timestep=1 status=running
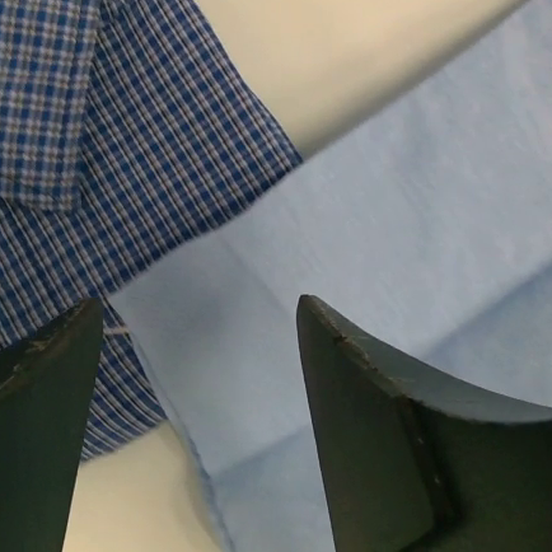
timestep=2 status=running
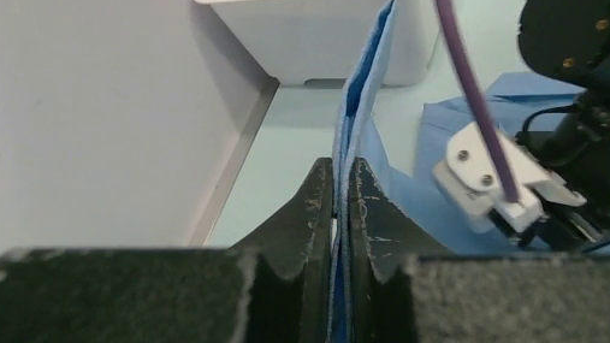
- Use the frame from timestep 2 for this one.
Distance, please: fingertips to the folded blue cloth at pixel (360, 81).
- about 1.2 inches
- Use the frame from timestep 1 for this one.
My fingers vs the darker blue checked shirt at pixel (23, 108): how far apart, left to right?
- left 2.6 inches
